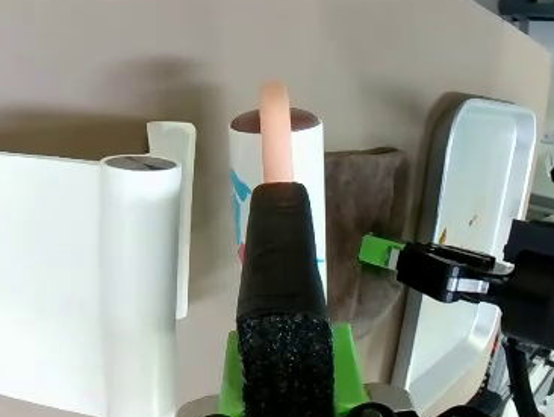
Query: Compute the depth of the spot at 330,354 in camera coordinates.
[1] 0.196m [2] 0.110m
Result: [2]
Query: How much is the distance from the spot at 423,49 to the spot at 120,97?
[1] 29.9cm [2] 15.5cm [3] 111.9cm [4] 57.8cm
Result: [1]
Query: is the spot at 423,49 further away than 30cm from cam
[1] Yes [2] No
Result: [1]
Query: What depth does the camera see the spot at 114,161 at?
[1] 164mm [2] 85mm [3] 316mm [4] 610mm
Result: [1]
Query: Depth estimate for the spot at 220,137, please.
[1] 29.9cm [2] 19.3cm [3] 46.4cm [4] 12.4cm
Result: [1]
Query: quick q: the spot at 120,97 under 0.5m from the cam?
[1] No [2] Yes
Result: [2]
